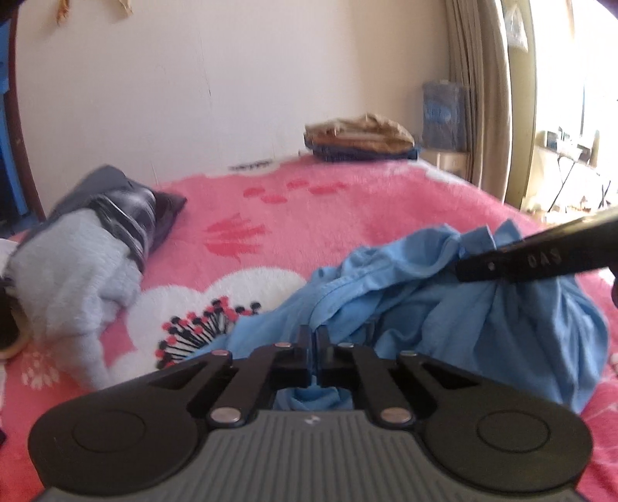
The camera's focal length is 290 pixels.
Hey, which is nearer the camera, pixel [166, 113] or the pink flowered bedspread near [347, 208]? pink flowered bedspread near [347, 208]
Hey, which is nearer the camera, pixel [318, 260] or pixel [445, 132]? pixel [318, 260]
Hey, which is nearer the camera, pixel [245, 158] or pixel [195, 315]? pixel [195, 315]
